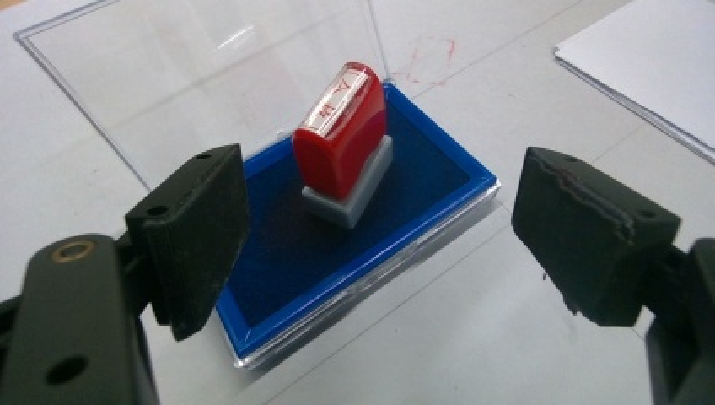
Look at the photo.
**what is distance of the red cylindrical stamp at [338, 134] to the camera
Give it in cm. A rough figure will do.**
13 centimeters

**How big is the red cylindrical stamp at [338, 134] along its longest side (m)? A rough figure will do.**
0.05 meters

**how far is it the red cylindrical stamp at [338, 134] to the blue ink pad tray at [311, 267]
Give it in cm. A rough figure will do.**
6 centimeters

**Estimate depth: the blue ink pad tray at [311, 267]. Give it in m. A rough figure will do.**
0.16 meters

